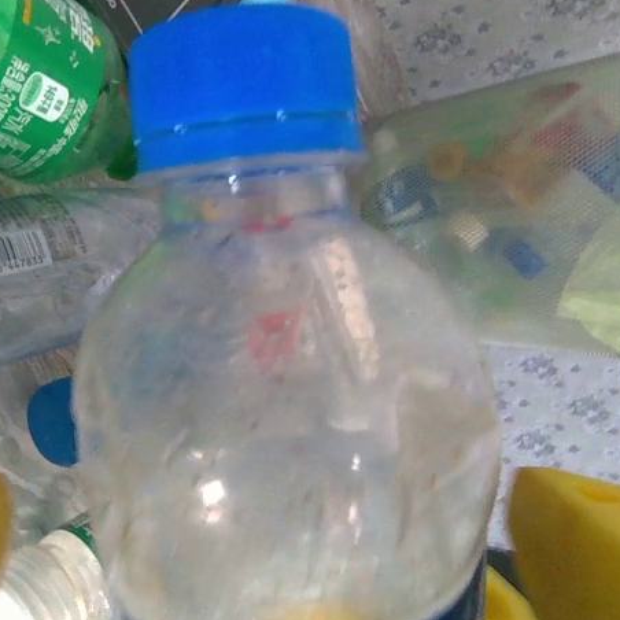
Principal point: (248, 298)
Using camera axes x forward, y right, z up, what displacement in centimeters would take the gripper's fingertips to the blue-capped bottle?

[-1.3, 0.3, 1.7]

